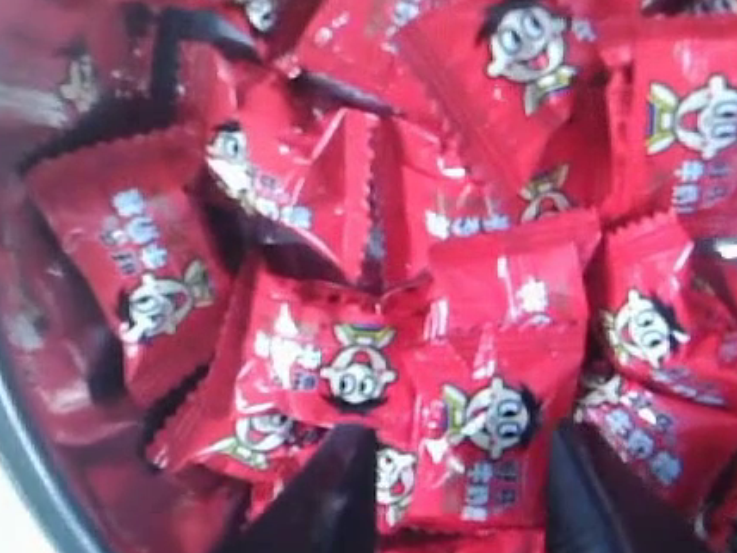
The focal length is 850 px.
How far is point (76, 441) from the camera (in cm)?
14.6
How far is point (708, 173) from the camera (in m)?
0.128
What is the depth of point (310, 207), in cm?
14.0
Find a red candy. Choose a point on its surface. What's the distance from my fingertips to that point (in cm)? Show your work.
Where the fingertips would meet: pixel (462, 483), depth ≈ 12.0 cm
Red candy: pixel (123, 216), depth ≈ 14.2 cm
Forward = object depth − fingertip depth = 14.2 − 12.0 = 2.2 cm
Right of the fingertips ≈ -5.7 cm
Down from the fingertips ≈ -3.9 cm
Total distance = √(forward² + right² + down²) = √(2.2² + (-5.7)² + (-3.9)²) = 7.2 cm
